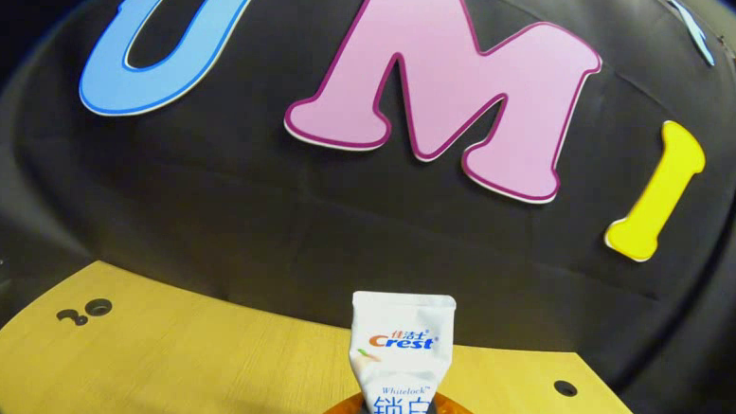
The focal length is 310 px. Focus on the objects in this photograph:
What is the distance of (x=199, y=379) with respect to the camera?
0.284 metres

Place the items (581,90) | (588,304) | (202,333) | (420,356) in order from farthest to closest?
(588,304)
(202,333)
(581,90)
(420,356)

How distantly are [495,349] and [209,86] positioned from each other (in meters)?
0.702

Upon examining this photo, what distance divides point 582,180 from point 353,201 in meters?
0.326

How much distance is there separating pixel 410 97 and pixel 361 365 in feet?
1.044

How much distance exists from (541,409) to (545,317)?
0.198 m

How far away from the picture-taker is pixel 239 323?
433mm

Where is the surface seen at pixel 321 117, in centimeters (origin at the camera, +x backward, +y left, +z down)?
(-34.5, 5.6, -12.1)

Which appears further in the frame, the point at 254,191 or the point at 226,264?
the point at 226,264

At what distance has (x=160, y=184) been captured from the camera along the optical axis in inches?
14.91

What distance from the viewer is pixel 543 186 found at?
0.365m

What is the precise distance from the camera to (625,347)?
1.543 feet

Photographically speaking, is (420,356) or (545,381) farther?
(545,381)

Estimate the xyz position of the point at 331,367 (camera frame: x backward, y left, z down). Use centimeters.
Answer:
(-38.0, 6.0, 25.8)

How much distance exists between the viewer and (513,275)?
42.2 centimetres

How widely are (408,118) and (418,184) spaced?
94 millimetres

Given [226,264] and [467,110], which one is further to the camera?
[226,264]

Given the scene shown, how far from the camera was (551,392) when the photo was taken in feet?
1.214

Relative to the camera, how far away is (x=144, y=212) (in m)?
0.398

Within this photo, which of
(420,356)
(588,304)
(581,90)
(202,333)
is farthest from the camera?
(588,304)

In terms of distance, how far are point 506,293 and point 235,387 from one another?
1.438ft

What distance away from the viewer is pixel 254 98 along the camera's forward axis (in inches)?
13.28

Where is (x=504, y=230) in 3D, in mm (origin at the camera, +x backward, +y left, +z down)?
(-394, -190, 32)
